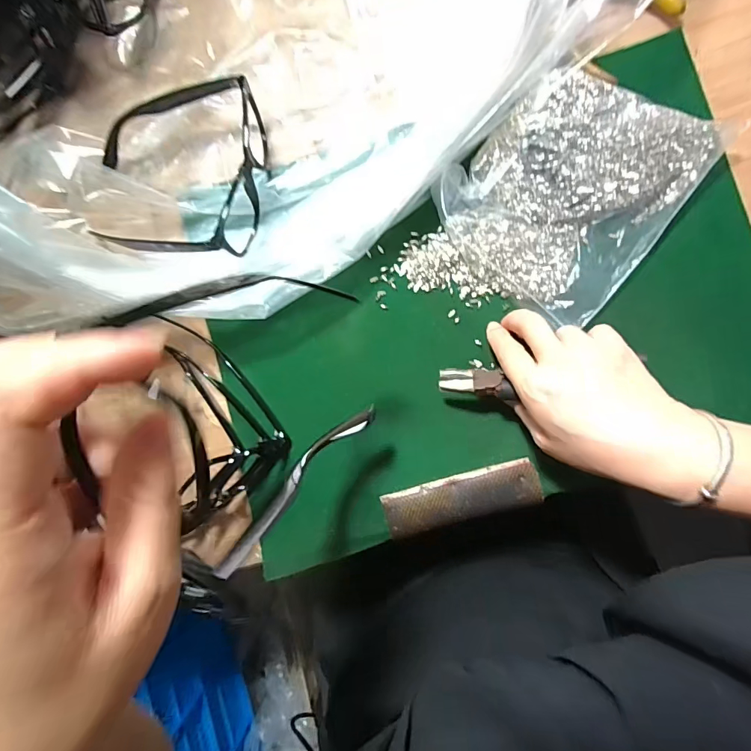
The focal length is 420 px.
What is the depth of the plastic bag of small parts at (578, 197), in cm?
30.7
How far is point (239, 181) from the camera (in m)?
0.302
